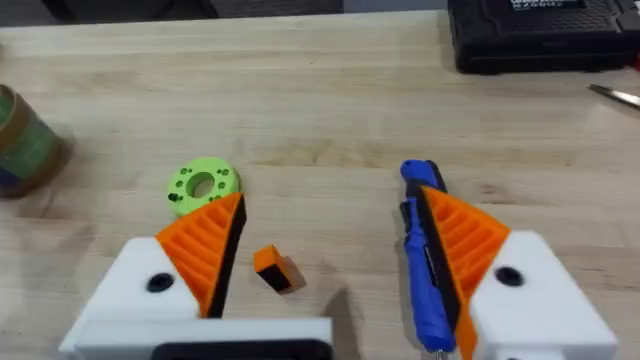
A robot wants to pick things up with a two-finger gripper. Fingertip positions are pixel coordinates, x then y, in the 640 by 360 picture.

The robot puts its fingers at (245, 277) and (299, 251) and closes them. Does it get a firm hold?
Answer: Yes

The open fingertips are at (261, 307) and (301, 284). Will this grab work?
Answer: No

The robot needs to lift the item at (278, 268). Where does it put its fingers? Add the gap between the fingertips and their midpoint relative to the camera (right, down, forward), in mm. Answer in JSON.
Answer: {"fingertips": [[253, 276], [293, 256]], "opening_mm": 43, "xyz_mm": [-50, 91, 361]}

